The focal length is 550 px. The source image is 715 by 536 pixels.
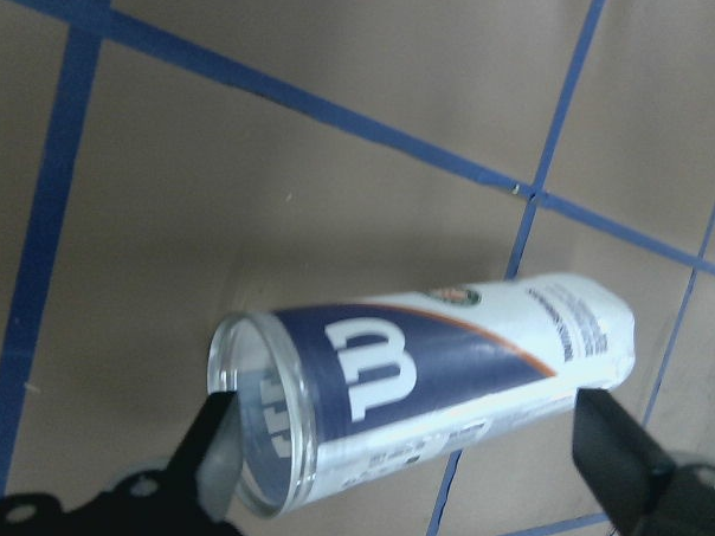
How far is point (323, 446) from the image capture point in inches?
7.07

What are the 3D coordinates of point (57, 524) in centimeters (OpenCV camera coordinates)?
(-5.2, 4.5, 9.6)

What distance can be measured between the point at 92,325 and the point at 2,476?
61 mm

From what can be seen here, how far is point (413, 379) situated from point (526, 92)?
0.609 feet

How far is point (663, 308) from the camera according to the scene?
1.481 feet

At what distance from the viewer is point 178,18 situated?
19.4 cm

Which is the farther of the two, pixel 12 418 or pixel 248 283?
pixel 248 283

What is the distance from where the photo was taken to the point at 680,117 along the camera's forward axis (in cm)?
39.9

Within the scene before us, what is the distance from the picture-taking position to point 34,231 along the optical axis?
0.606 ft

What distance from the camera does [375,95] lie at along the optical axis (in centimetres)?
24.7

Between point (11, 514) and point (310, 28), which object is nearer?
point (11, 514)

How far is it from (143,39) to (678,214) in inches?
16.01

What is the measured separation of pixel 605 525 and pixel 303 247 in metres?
0.418

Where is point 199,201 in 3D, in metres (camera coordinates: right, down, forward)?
(-0.061, -0.025, 0.214)

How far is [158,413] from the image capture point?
0.224m

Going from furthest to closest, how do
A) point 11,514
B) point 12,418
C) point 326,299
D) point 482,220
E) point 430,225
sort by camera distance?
1. point 482,220
2. point 430,225
3. point 326,299
4. point 12,418
5. point 11,514

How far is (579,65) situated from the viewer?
32.1 cm

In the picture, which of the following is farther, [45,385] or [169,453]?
[169,453]

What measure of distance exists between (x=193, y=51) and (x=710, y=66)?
38.9 centimetres

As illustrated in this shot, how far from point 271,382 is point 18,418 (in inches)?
3.51

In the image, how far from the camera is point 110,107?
18.9cm

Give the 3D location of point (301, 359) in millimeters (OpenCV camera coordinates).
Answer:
(-18, 30, 182)

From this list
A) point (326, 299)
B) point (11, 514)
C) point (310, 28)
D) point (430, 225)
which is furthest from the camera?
point (430, 225)
